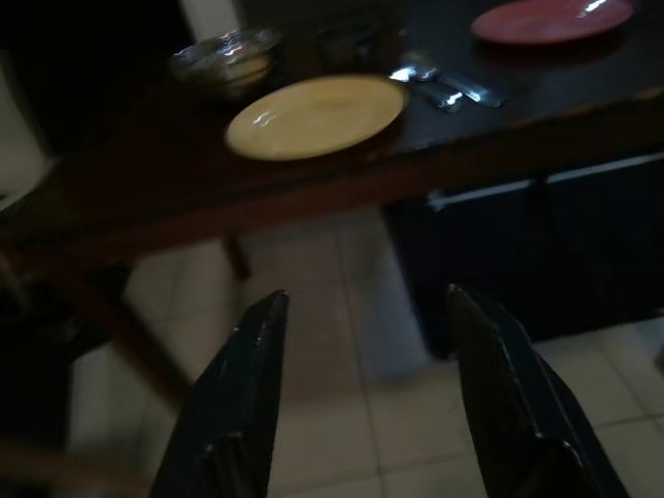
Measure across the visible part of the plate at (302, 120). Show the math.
True size ≈ 21.5 cm
Endpoints: (228, 141), (405, 92)
Apparent size = sqrt((405 - 228)^2 + (141 - 92)^2) = 184 px
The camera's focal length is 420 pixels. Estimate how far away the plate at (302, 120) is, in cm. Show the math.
Distance from the camera = focal length * true size / apparent size = 420 * 21.5 / 184 = 49.1 cm
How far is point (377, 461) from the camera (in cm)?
86.5
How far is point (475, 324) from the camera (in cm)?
9.2
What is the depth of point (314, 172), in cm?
42.6
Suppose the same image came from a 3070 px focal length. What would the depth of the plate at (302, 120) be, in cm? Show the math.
Distance from the camera = focal length * true size / apparent size = 3070 * 21.5 / 184 = 358.7 cm
